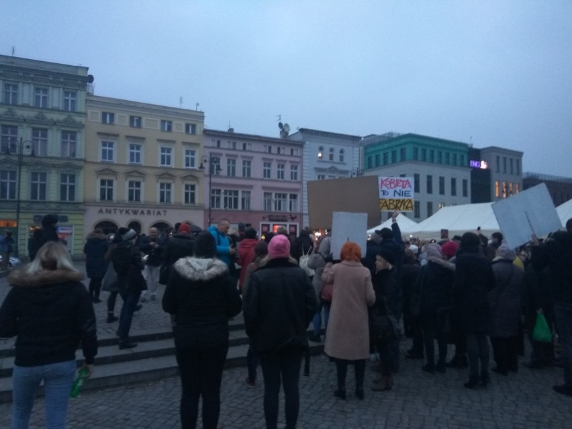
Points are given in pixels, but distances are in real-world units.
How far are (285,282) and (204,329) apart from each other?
34.3 inches

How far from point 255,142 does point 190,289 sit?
4160cm

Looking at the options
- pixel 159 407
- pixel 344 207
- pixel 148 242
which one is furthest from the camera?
pixel 148 242

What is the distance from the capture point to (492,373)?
22.8 ft

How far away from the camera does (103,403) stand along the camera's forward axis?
5762mm

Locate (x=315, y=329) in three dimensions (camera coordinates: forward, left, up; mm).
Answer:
(8500, -550, -2114)

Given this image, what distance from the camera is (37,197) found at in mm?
36438

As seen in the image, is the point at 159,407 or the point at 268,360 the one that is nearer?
the point at 268,360

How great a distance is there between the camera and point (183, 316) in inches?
161

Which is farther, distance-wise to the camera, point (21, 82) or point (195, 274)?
point (21, 82)

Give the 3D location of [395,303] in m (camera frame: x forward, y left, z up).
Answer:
(7.32, -1.74, -1.42)

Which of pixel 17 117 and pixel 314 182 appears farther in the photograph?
pixel 17 117

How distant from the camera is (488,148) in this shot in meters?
57.6

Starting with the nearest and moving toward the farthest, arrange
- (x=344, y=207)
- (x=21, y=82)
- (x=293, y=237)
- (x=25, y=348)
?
(x=25, y=348) → (x=344, y=207) → (x=293, y=237) → (x=21, y=82)

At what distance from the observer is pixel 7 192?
35656 mm

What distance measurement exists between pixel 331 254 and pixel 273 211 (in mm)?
38149

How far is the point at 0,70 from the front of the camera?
34688 mm

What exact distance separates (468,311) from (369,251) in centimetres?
170

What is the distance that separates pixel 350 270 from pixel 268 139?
133 feet

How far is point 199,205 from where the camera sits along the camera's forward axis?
42.3m

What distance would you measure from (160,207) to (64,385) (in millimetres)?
38439

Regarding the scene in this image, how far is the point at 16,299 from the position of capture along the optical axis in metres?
3.55

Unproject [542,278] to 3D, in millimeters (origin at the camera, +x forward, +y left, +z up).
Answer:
(7199, -4004, -1005)
